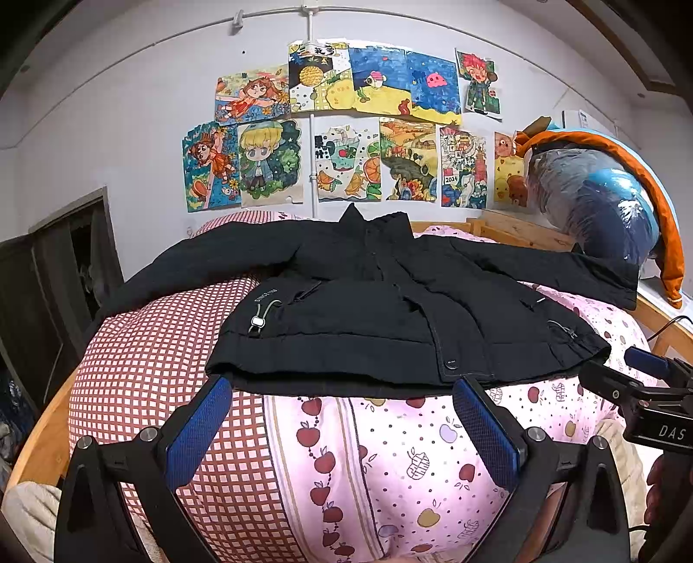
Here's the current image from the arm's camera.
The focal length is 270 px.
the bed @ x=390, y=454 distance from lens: 174 mm.
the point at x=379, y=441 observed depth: 180 mm.
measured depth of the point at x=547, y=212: 683 mm.
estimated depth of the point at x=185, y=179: 876 mm.
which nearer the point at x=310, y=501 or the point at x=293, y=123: The point at x=310, y=501.
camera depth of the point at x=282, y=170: 933 mm.
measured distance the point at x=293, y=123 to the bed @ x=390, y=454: 1078 mm.
